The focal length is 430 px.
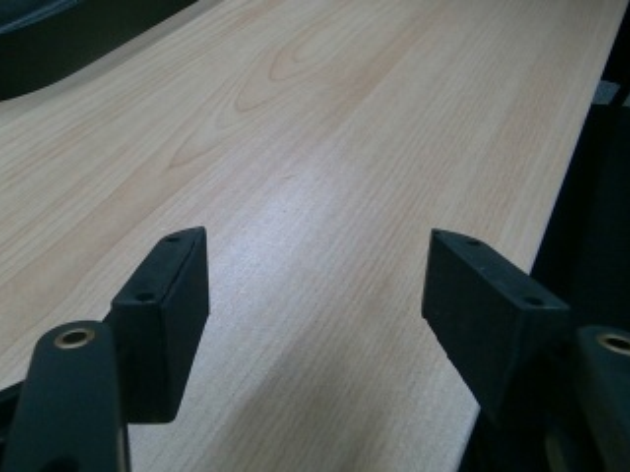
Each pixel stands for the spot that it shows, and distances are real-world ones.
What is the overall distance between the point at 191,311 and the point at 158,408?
19 mm

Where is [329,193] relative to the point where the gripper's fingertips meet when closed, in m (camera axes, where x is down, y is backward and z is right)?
(-0.025, -0.059, 0.007)

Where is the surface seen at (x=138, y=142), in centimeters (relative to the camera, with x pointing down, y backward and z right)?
(-4.2, -18.7, -8.0)

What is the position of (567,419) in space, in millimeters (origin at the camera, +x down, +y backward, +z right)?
(27, -65, 37)

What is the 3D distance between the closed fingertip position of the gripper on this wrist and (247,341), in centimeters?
3.8

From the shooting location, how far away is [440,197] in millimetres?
175

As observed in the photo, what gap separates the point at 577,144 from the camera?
0.211 metres

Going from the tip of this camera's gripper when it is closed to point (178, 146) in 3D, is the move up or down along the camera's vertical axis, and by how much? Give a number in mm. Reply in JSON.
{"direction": "up", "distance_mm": 48}

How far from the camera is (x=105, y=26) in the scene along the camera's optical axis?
0.219 meters

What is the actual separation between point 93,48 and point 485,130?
204 millimetres

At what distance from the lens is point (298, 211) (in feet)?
0.547

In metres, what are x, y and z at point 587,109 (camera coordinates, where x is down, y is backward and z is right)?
(-0.061, -0.215, 0.129)

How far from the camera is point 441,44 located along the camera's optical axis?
0.246 meters

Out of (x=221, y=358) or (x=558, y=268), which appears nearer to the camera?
(x=221, y=358)

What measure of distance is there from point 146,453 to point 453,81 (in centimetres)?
21.3

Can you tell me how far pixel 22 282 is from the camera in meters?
0.140

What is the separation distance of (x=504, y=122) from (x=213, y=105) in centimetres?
13.8

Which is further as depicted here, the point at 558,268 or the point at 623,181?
the point at 623,181

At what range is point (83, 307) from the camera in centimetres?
13.6

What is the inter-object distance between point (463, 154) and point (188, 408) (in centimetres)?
15.0

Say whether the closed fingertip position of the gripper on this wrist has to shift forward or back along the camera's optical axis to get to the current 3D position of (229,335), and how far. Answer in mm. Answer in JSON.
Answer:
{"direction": "forward", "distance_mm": 20}

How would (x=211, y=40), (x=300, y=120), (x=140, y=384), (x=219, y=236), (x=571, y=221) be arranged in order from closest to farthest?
(x=140, y=384), (x=219, y=236), (x=571, y=221), (x=300, y=120), (x=211, y=40)

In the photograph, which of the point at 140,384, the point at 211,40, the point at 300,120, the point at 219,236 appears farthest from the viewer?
the point at 211,40

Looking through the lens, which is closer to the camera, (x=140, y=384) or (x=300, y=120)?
(x=140, y=384)

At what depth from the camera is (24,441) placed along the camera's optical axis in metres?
0.045

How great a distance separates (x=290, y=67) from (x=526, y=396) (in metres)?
0.198

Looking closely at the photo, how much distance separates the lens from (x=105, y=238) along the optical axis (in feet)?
0.504
